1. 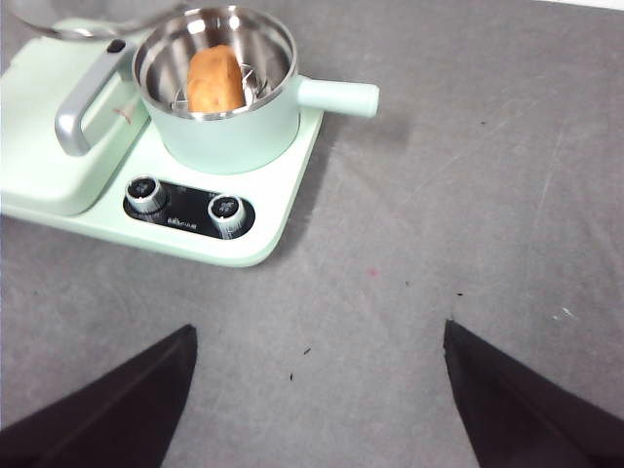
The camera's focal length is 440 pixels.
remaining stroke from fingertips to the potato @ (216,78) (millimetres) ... 334
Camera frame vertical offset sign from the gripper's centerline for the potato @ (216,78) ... up
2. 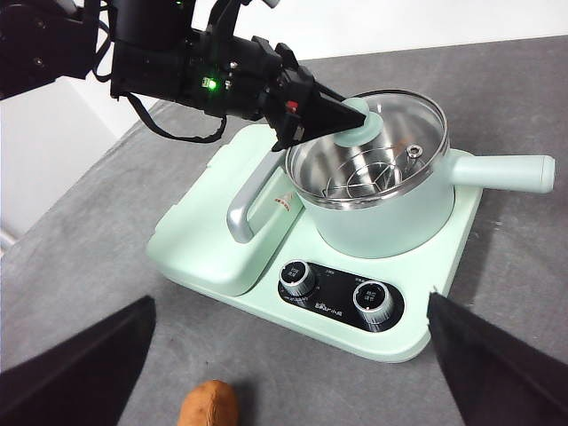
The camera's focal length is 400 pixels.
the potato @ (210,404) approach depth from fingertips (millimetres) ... 178
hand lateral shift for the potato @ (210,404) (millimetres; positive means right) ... -75
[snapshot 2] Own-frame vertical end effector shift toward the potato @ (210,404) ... down
